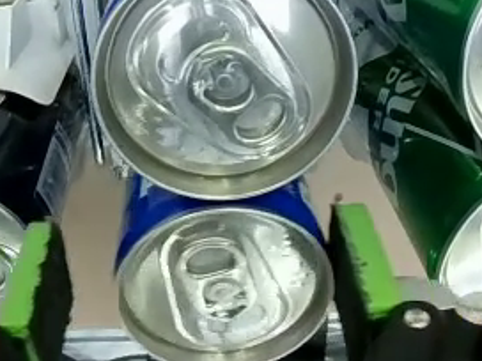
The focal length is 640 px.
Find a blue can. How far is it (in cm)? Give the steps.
Pixel: (222, 296)
Edge pixels: (115, 276), (330, 278)
Size in the image = sqrt((330 - 115)^2 + (278 - 276)^2) = 215 px
True size: about 5.0 cm
Depth = focal length * true size / size in the image = 640 * 5.0 / 215 = 14.9 cm
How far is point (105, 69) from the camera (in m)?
0.125
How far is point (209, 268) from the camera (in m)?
0.141
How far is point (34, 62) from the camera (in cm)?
22.6
